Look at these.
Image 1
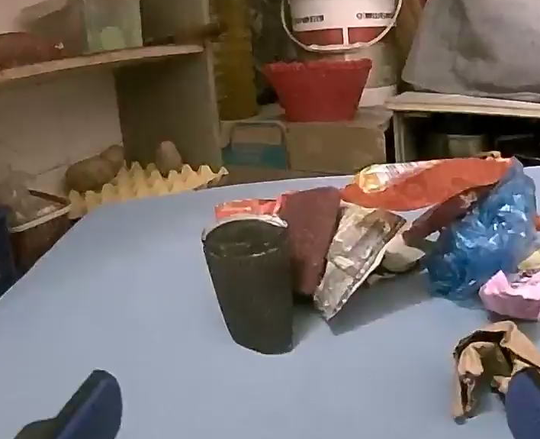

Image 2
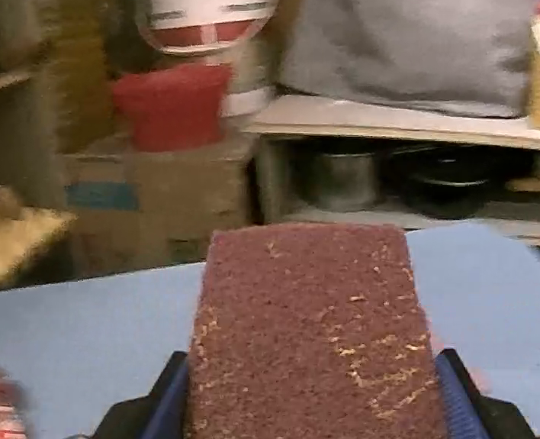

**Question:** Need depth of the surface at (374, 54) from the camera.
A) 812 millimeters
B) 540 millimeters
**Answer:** A) 812 millimeters

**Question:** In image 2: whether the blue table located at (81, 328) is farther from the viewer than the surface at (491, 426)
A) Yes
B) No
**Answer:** A) Yes

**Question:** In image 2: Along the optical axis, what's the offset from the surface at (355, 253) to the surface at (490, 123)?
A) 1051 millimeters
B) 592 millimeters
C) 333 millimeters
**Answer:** B) 592 millimeters

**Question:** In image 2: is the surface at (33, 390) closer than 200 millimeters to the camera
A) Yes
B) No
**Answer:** B) No

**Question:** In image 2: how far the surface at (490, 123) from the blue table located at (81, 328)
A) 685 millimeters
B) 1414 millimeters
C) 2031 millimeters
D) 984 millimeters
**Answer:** A) 685 millimeters

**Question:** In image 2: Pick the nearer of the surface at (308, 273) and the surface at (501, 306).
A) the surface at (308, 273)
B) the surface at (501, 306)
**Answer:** A) the surface at (308, 273)

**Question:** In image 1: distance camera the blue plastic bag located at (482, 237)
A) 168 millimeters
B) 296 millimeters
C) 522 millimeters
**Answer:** B) 296 millimeters

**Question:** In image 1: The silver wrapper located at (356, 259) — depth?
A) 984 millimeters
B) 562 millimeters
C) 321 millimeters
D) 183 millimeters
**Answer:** C) 321 millimeters

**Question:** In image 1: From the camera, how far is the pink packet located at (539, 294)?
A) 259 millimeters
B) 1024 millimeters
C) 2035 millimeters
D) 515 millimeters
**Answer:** A) 259 millimeters

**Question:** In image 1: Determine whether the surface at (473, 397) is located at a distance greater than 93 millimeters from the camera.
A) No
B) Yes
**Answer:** B) Yes

